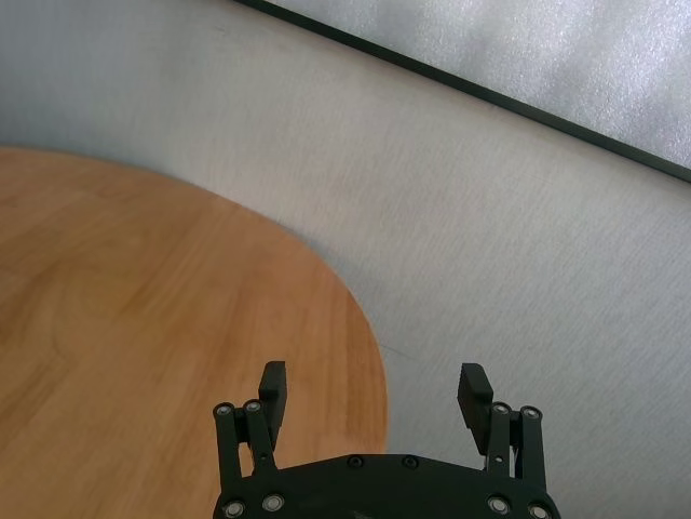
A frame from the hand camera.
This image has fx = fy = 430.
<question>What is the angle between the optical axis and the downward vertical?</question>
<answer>63°.</answer>
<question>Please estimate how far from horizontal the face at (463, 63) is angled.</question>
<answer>89°.</answer>
